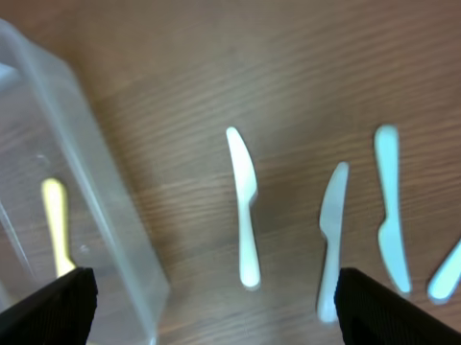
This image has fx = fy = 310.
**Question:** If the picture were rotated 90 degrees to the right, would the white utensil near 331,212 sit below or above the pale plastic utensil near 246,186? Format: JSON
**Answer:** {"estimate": "below"}

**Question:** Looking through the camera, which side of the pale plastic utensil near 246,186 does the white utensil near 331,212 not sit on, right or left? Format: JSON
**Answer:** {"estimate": "left"}

